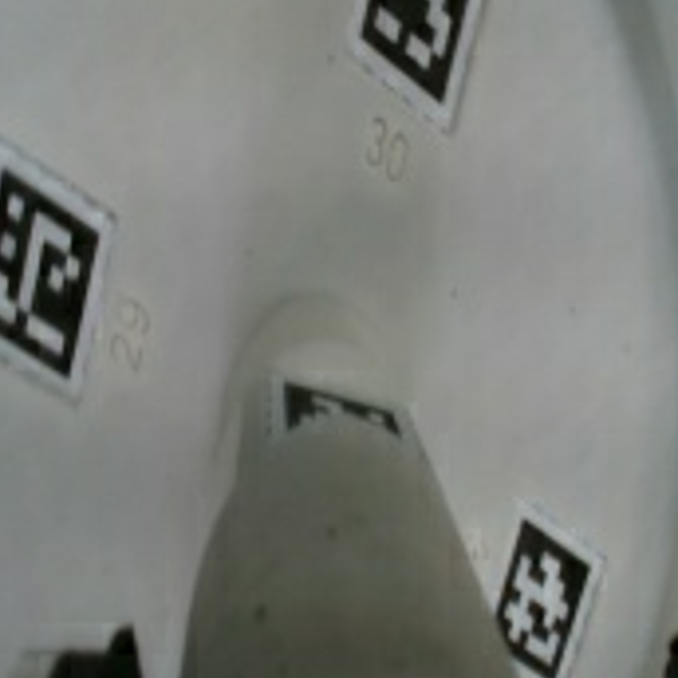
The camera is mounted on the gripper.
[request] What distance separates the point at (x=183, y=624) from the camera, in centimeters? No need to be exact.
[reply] Depth: 15 cm.
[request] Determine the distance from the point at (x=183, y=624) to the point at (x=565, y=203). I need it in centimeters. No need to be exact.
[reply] I get 11 cm.
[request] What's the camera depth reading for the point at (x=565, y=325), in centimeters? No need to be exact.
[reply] Roughly 15 cm from the viewpoint.
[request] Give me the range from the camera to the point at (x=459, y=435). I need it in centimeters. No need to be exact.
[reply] Depth: 15 cm.
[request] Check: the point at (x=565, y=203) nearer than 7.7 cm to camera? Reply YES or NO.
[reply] NO
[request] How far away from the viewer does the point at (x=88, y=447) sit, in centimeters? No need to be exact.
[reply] 14 cm or so.
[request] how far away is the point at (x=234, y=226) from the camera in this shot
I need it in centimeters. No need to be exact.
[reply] 14 cm, roughly.
